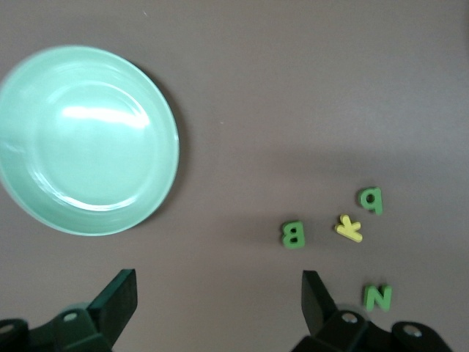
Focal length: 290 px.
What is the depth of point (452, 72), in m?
0.31
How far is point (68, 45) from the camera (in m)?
0.30
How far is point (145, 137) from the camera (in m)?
0.32
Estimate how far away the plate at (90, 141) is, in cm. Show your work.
Physical size ≈ 19.9 cm
Edges: (89, 47), (89, 235)
Size in pixels = 235 − 47 = 188 px
Depth = focal length × physical size / size in pixels = 290 × 19.9 / 188 = 30.7 cm
